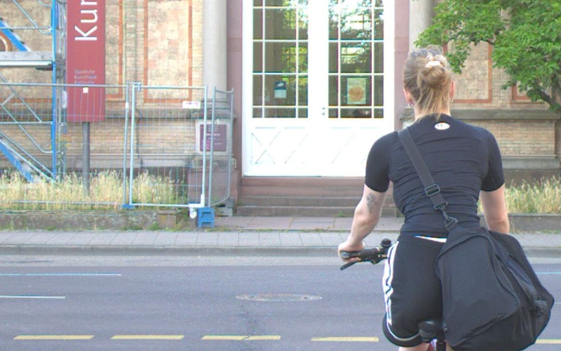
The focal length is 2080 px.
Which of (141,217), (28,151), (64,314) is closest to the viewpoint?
(64,314)

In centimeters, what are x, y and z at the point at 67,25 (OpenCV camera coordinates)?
(-369, -258, 3622)

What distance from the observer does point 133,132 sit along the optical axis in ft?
118

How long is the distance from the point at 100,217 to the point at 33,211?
3.40 ft

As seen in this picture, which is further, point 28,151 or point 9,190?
point 28,151

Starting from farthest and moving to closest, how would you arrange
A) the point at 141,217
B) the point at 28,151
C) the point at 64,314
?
the point at 28,151, the point at 141,217, the point at 64,314

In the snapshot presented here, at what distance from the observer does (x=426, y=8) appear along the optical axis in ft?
118

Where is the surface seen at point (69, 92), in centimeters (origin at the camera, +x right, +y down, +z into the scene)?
(-366, -143, 3631)

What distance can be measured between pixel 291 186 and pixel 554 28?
253 inches

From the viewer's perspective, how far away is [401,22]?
3632 cm

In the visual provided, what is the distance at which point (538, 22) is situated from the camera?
3292 cm

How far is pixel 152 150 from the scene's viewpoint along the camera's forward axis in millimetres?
36097

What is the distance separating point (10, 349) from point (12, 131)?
21169 mm

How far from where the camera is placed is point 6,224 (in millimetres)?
31850

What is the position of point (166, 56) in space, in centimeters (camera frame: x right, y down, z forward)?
(-198, -203, 3619)

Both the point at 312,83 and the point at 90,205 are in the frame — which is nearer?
the point at 90,205

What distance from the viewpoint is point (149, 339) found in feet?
50.4

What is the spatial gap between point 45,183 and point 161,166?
7.65 feet

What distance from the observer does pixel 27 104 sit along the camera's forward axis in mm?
36322

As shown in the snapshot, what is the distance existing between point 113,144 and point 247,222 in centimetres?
430

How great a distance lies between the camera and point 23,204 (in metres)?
32.2

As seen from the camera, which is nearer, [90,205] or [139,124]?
[90,205]

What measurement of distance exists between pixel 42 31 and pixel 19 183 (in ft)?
14.8
